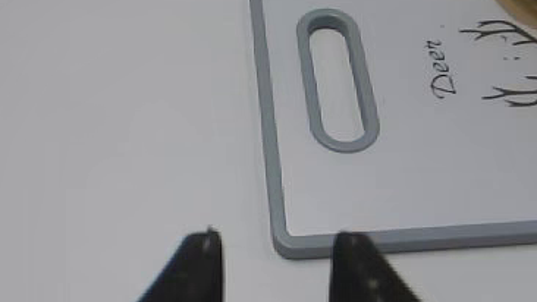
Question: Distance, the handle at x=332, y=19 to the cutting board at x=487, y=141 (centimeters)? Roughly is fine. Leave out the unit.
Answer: 13

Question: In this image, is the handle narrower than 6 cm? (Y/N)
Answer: Y

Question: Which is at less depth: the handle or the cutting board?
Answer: cutting board

